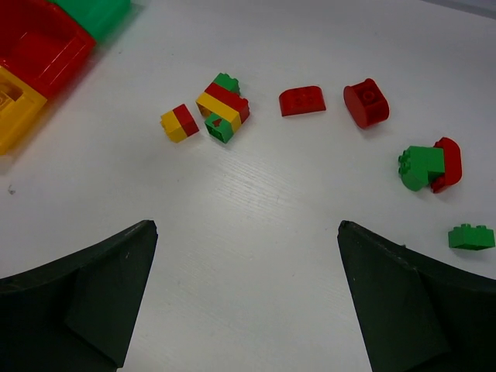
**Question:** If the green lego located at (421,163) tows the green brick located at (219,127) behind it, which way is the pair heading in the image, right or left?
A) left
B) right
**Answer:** B

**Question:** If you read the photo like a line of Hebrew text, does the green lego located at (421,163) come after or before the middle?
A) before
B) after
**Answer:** A

